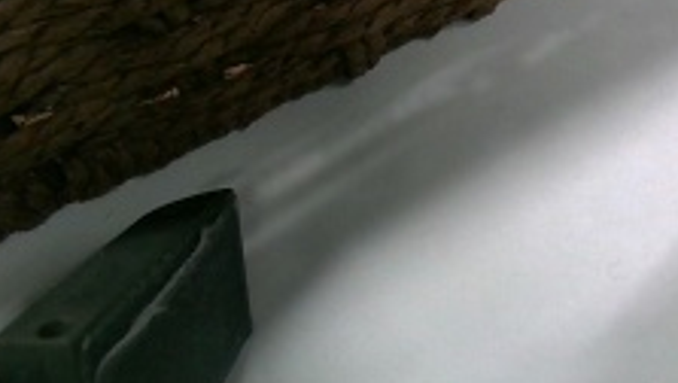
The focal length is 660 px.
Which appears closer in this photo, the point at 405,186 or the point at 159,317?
the point at 159,317

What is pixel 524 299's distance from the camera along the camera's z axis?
0.10 meters

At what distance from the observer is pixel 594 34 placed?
0.12 m

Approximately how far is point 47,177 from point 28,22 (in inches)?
1.11

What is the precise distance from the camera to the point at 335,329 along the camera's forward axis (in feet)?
0.33

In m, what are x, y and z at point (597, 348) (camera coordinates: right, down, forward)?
(0.038, 0.023, 0.092)

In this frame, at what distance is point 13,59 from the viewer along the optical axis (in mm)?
90

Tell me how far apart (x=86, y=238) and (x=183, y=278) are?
45 millimetres

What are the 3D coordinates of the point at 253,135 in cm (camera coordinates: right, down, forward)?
(-1.4, -1.0, 11.8)

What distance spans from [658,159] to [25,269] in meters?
0.10

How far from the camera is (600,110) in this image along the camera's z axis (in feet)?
0.36

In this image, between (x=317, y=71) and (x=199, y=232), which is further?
(x=317, y=71)

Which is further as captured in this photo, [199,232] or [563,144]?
[563,144]

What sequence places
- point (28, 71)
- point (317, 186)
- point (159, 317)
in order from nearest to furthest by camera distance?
point (159, 317)
point (28, 71)
point (317, 186)

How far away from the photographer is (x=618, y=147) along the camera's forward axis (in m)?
0.11

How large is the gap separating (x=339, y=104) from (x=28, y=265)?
0.06 meters

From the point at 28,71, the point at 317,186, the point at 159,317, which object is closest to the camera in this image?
the point at 159,317

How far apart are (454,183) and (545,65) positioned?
0.03m

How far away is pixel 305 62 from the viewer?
0.361 ft

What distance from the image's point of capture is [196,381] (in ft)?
0.26

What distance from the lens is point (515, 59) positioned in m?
0.12

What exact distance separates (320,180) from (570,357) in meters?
0.05

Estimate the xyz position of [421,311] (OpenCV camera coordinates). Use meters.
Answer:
(0.013, 0.018, 0.100)
